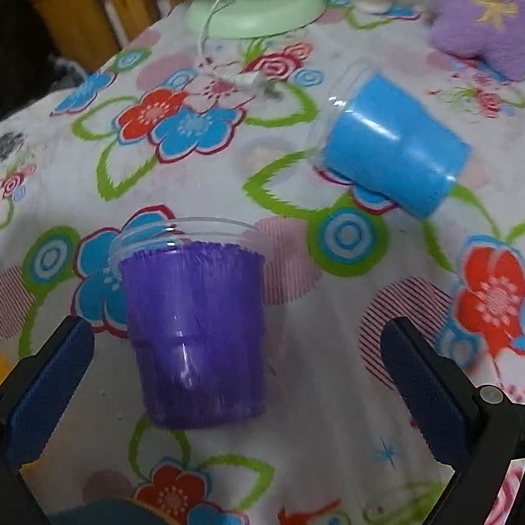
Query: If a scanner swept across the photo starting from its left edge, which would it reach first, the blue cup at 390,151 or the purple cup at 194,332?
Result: the purple cup
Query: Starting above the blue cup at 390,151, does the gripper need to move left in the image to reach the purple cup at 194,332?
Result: yes
